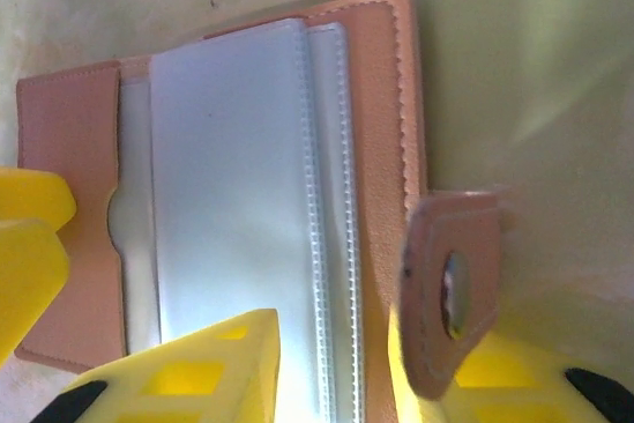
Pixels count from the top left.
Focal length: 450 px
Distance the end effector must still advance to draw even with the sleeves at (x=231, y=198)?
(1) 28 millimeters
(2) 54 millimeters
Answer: (1) 28 millimeters
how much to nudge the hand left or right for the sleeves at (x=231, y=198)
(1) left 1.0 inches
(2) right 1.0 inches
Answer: (1) left 1.0 inches
